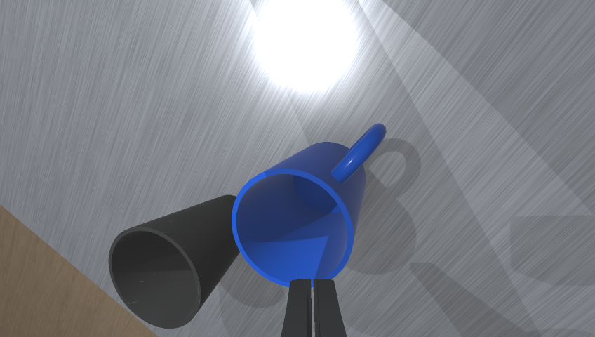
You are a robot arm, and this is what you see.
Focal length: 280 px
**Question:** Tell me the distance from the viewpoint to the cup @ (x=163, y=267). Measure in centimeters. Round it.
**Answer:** 24 cm.

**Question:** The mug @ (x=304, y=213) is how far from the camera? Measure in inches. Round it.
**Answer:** 10 in.

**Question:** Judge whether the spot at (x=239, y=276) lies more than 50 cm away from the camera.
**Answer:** No.

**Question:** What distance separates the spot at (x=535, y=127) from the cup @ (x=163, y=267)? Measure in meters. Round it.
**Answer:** 0.32 m.

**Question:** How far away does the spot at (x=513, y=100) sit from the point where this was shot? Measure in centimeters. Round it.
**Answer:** 20 cm.

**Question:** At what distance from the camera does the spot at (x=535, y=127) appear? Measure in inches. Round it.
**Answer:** 8 in.

